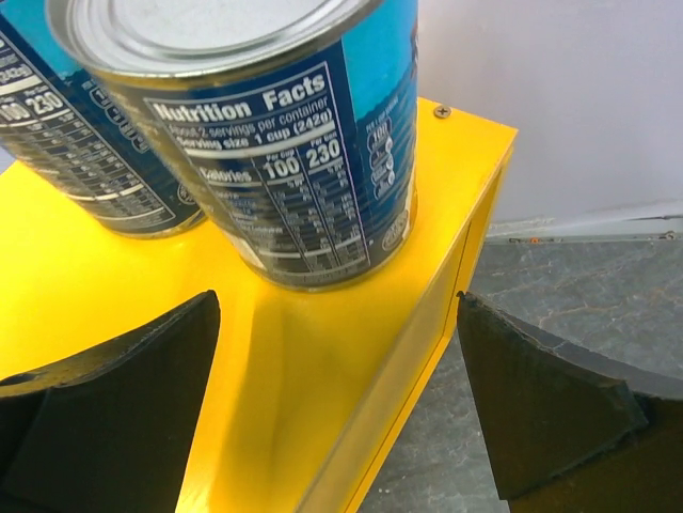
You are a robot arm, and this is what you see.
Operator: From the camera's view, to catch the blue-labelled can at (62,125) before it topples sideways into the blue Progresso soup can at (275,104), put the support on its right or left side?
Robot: Right
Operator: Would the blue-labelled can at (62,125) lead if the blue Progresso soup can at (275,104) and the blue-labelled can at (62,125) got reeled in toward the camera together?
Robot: No
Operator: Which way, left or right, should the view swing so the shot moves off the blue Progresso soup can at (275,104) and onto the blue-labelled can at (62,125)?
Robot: Left
